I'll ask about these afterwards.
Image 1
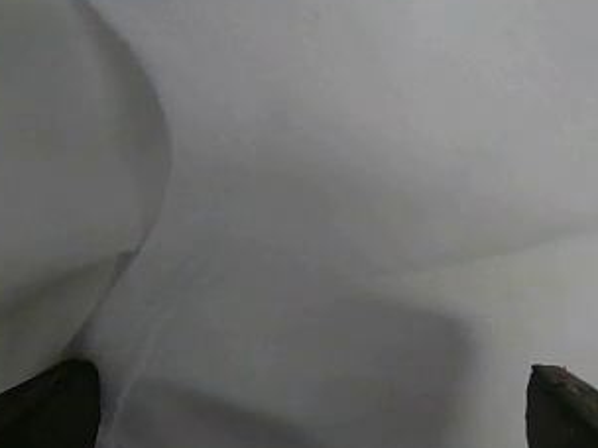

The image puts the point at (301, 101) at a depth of 5.7 inches.
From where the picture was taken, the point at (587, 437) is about 4.2 inches away.
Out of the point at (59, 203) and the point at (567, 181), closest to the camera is the point at (59, 203).
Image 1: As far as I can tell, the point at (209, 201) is 5.8 inches from the camera.
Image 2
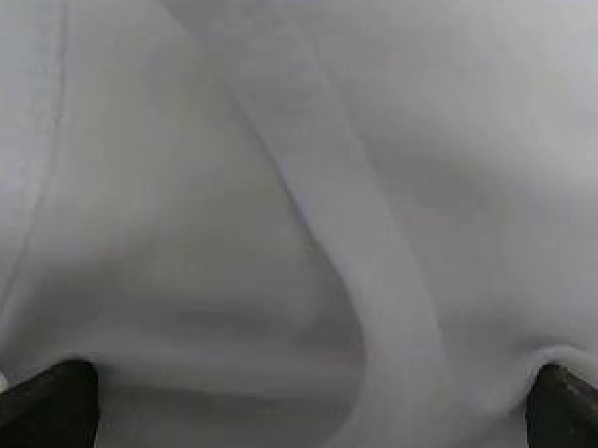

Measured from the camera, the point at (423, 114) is 5.4 inches away.
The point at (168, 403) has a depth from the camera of 5.9 inches.
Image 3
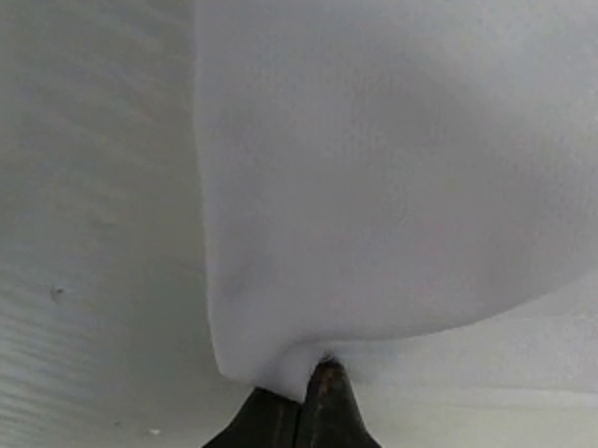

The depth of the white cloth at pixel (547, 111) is 4.4 inches.
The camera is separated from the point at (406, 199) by 4.8 inches.
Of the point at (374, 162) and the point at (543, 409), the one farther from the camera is the point at (543, 409).
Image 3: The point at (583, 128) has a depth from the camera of 4.5 inches.
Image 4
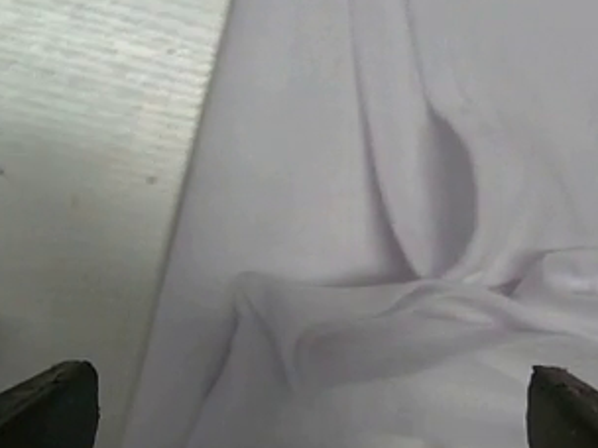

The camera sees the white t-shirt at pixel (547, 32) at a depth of 9.4 inches.
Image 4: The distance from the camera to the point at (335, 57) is 8.6 inches.
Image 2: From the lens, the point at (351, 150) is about 5.5 inches away.
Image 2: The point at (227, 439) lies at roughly 5.9 inches from the camera.
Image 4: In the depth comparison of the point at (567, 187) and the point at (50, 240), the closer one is the point at (50, 240).
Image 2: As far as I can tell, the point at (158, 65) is 5.5 inches from the camera.
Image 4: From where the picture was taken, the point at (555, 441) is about 4.9 inches away.
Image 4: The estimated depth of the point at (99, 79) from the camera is 7.9 inches.
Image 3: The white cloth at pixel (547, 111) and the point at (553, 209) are 0.8 inches apart.
